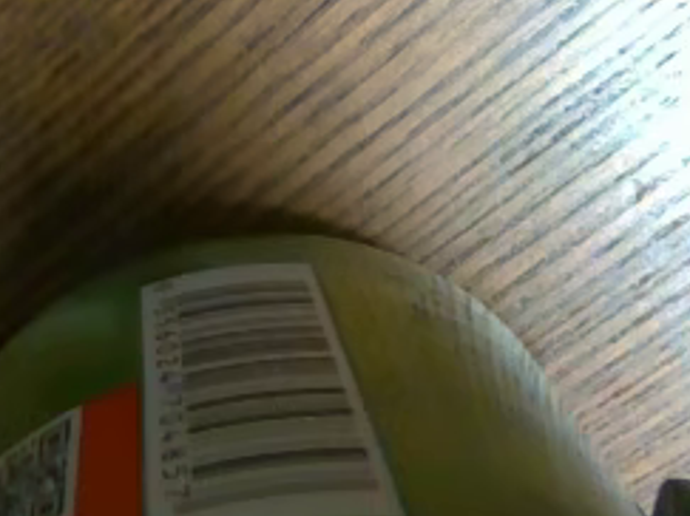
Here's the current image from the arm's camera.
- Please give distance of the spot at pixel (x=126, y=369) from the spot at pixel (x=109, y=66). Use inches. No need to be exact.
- 1 in or so.
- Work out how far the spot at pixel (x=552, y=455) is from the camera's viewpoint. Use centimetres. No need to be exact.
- It's 7 cm away.
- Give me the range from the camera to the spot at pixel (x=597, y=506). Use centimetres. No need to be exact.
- It's roughly 7 cm from the lens.
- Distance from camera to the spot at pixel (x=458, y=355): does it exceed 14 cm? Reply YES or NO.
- NO
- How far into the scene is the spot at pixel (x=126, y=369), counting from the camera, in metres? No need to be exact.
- 0.07 m from the camera.
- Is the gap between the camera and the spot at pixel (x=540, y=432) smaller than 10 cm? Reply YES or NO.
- YES
